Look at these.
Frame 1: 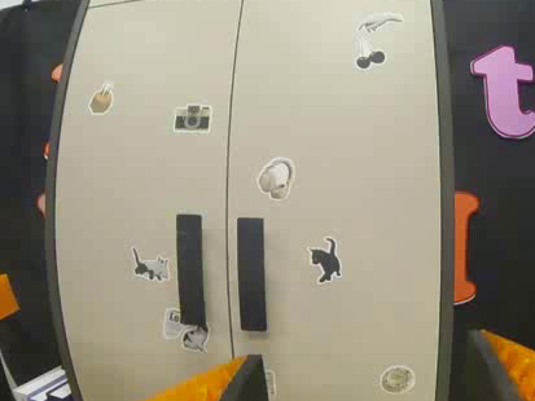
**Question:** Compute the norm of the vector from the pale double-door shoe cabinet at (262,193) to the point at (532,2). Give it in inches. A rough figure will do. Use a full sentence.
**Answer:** The distance separating the pale double-door shoe cabinet at (262,193) and the point at (532,2) is roughly 41 in.

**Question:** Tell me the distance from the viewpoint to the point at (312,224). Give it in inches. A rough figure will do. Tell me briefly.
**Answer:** The point at (312,224) is at a depth of 20 in.

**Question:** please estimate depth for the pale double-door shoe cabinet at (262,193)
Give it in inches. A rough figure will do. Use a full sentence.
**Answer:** Judging by eye, the pale double-door shoe cabinet at (262,193) is 20 in from the camera.

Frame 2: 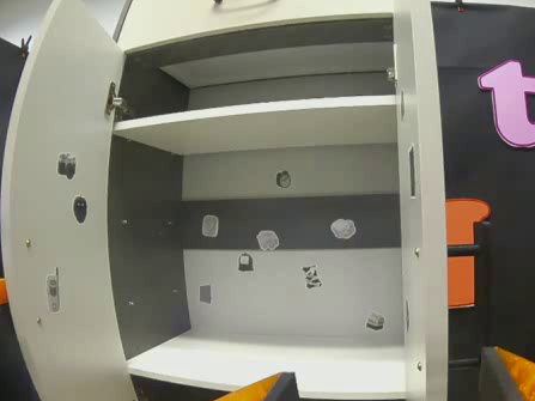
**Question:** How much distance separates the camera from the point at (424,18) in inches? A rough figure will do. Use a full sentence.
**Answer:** The point at (424,18) appears at a camera distance of 8 in.

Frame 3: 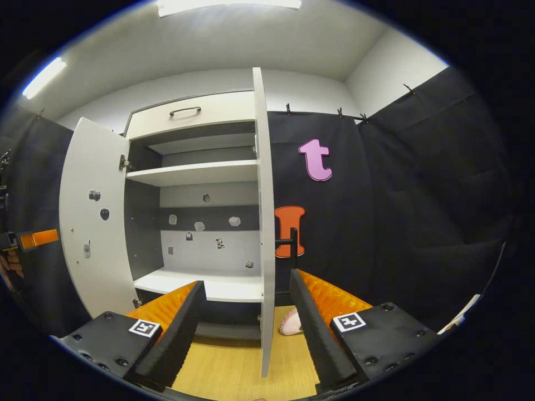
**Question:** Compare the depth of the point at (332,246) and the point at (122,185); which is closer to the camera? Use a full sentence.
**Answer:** Comparing the point at (332,246) and the point at (122,185), the smaller distance from the camera belongs to the point at (122,185).

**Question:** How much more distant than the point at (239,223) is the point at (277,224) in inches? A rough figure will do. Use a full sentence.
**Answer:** The point at (277,224) is more remote from the camera than the point at (239,223) by 5 in.

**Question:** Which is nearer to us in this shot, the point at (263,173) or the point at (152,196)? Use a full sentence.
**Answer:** Depth-wise, of the point at (263,173) and the point at (152,196), the nearer is the point at (263,173).

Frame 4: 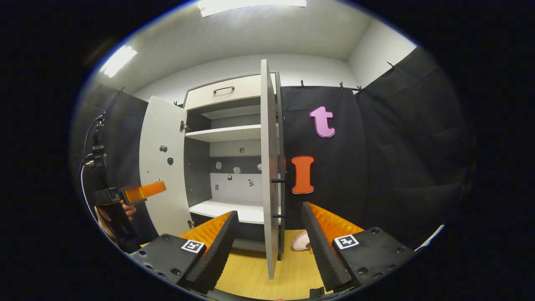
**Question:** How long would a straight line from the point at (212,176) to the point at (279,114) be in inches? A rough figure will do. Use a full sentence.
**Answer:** The real-world distance between the point at (212,176) and the point at (279,114) is approximately 22 in.

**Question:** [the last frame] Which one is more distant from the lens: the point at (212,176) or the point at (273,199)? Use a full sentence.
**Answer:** Out of the point at (212,176) and the point at (273,199), the one further from the camera is the point at (212,176).

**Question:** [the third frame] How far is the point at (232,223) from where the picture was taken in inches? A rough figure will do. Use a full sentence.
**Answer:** Judging by eye, the point at (232,223) is 26 in from the camera.

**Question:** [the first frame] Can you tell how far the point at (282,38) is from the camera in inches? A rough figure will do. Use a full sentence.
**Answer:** The range from the camera to the point at (282,38) is 20 in.

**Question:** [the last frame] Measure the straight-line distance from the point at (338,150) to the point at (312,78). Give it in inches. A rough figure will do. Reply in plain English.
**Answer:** Straight-line distance, the point at (338,150) to the point at (312,78): 36 in.

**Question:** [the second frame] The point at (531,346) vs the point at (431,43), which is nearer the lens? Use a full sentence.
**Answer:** Of the point at (531,346) and the point at (431,43), nearest the camera position is the point at (431,43).

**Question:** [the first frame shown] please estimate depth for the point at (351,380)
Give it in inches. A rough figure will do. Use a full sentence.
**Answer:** The range from the camera to the point at (351,380) is 20 in.

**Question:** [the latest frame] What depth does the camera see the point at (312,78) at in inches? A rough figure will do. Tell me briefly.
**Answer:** The point at (312,78) sits 44 in from the camera.

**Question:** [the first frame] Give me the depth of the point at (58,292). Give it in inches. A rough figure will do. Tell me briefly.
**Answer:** The depth of the point at (58,292) is 22 in.

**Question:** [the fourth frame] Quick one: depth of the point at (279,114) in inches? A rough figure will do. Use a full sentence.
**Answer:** Along the camera's viewing axis, the point at (279,114) is 18 in out.

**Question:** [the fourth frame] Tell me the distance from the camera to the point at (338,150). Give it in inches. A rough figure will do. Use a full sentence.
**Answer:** Seen from the camera, the point at (338,150) lies at a depth of 30 in.

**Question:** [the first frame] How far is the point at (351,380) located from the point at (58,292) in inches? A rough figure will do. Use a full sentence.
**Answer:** distance from the point at (351,380) to the point at (58,292) is roughly 17 in

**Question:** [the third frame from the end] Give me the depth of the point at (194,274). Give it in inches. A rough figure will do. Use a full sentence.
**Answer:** Relative to the camera, the point at (194,274) sits at a depth of 29 in.

